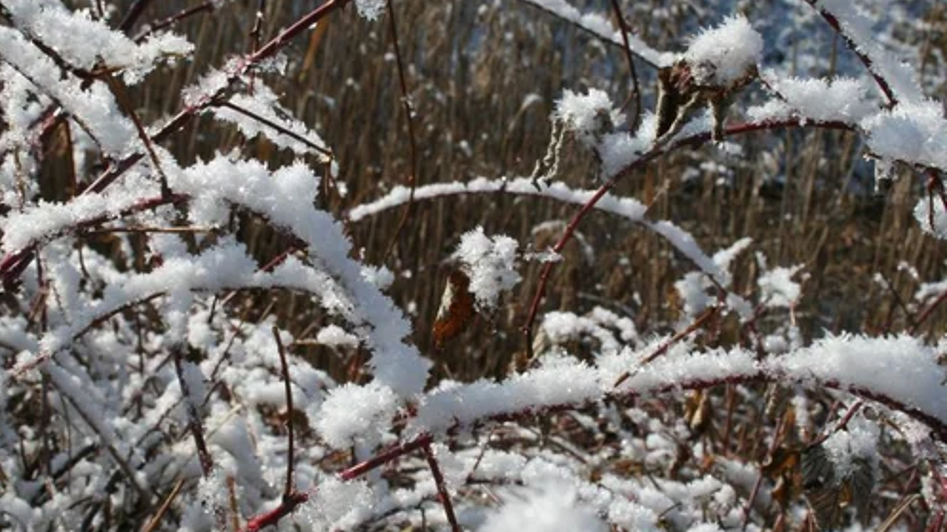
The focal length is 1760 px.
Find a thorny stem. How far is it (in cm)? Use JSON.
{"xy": [622, 173], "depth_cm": 81.7}
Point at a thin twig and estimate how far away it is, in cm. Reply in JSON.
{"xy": [622, 33], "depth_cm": 86.2}
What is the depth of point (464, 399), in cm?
70.7
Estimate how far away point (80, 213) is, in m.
0.757
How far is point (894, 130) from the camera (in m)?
0.722
